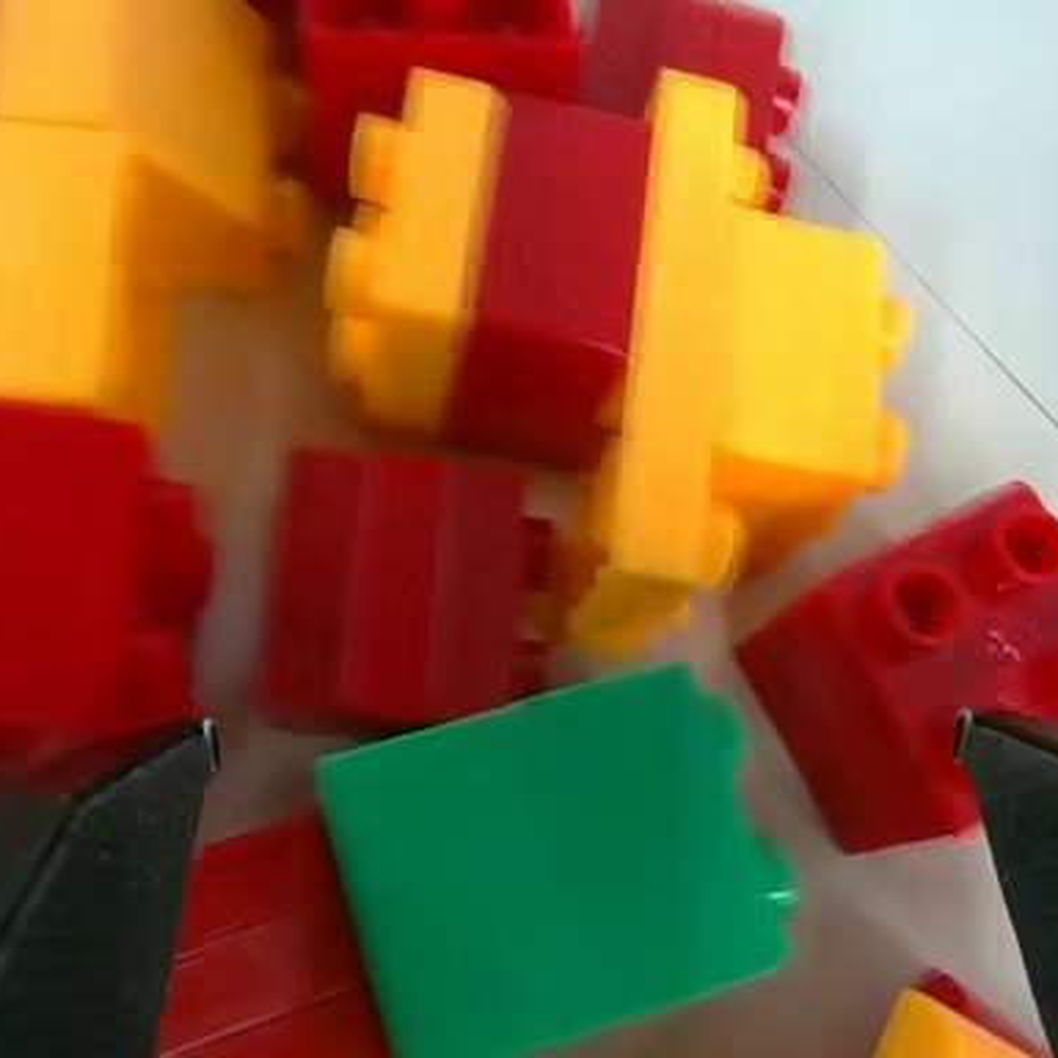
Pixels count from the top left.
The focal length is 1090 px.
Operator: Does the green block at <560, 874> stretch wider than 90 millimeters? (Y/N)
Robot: N
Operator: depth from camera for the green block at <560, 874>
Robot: roughly 99 millimeters
